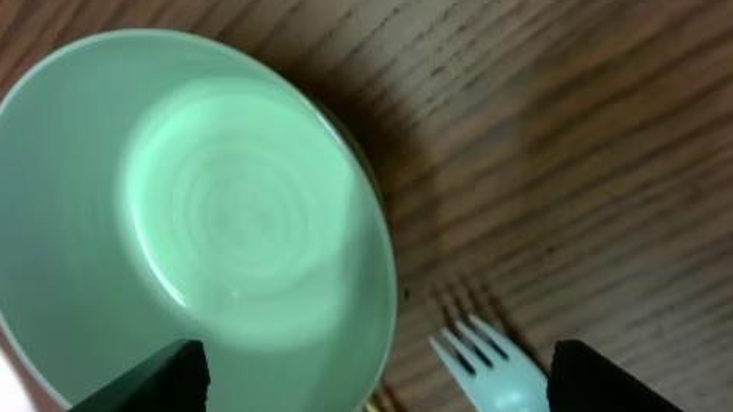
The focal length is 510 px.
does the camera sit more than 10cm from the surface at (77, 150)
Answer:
yes
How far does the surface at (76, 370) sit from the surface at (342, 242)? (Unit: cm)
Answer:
around 9.0cm
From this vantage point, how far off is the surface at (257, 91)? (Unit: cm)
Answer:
around 15.6cm
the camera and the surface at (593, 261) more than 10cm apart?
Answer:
yes
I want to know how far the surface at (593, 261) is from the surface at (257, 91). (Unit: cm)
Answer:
around 11.4cm
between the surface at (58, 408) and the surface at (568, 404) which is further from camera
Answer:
the surface at (58, 408)
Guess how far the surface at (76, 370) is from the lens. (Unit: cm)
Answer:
around 15.8cm
